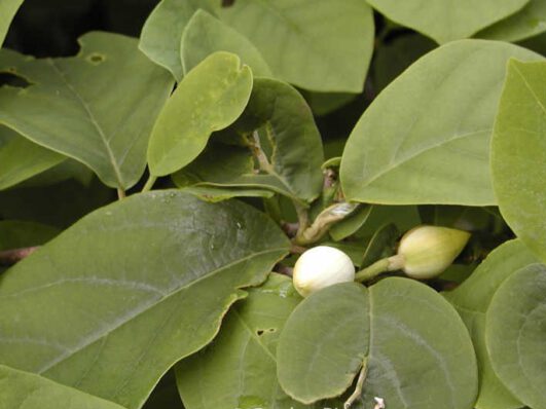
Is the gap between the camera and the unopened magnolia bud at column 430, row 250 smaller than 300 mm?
no
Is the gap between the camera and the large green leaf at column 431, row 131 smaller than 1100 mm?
yes
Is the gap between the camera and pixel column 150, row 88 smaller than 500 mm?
no
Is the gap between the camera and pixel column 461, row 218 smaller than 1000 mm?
yes
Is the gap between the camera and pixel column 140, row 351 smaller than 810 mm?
yes
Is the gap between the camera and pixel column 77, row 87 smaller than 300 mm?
no
